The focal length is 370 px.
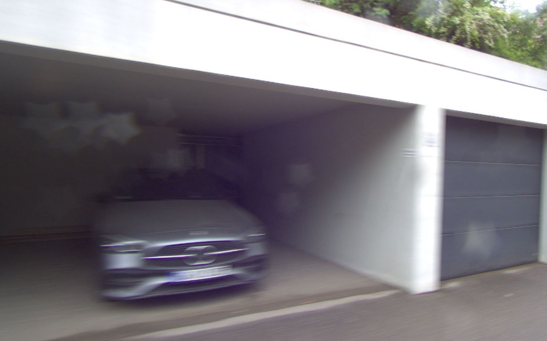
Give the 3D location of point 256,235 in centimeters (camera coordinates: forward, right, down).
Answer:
(427, -19, 73)

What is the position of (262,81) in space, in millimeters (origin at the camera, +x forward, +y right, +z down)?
(3542, -100, -812)

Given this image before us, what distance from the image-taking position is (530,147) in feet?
19.4

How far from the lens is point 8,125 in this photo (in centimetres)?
730

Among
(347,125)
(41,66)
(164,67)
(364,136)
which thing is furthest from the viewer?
(347,125)

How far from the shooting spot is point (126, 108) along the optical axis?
667 centimetres

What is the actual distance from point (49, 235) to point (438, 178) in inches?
283

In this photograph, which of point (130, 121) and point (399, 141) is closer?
point (399, 141)

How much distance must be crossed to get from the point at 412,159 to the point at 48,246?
6.24 metres

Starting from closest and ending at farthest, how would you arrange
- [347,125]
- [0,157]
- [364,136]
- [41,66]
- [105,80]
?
[41,66]
[105,80]
[364,136]
[347,125]
[0,157]

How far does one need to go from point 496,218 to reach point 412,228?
2.19 meters

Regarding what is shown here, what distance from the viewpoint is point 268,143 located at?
26.3 feet

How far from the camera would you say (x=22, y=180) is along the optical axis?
24.2ft

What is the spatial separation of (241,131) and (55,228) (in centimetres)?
445

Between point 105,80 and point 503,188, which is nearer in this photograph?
point 105,80

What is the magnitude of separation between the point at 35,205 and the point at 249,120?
4425 millimetres

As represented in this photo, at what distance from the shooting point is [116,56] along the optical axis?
2962mm

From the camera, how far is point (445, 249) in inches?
195

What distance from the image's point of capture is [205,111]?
6.85m

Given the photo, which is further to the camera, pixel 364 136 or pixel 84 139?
pixel 84 139

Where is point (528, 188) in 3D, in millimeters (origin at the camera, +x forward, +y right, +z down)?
(5908, 4346, 287)

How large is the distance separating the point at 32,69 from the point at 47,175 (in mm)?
3938

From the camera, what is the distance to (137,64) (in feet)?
10.3
